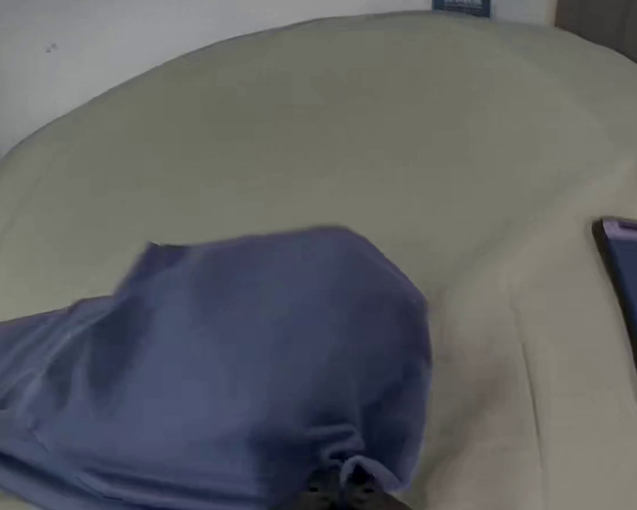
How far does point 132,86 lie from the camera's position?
0.743 m

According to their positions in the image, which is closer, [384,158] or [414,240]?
[414,240]

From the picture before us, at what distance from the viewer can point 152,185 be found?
31.9cm

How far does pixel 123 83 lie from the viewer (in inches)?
33.61

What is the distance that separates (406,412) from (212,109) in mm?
433

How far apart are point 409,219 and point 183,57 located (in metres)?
0.943

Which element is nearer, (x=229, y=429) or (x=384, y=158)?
(x=229, y=429)

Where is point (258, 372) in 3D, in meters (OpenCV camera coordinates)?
(-0.031, 0.057, 0.153)

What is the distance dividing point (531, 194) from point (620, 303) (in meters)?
0.104

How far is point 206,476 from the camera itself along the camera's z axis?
5.16 inches

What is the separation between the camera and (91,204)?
0.337 metres

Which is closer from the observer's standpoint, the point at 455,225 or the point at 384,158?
the point at 455,225

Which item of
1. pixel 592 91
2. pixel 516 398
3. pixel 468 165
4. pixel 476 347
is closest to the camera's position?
pixel 516 398

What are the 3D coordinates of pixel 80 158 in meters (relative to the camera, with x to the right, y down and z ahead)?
(-0.402, -0.186, 0.460)

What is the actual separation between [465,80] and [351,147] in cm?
20.9

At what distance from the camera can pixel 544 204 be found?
207 mm

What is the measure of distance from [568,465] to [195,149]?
41.5cm

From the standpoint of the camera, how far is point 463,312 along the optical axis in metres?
0.167

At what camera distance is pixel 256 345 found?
160 mm

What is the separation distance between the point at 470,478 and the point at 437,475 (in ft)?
0.055

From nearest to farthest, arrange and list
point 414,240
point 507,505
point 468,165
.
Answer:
point 507,505, point 414,240, point 468,165

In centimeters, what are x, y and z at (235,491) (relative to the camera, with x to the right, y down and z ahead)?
(-4.3, 11.1, 12.6)

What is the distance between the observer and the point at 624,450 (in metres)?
0.098
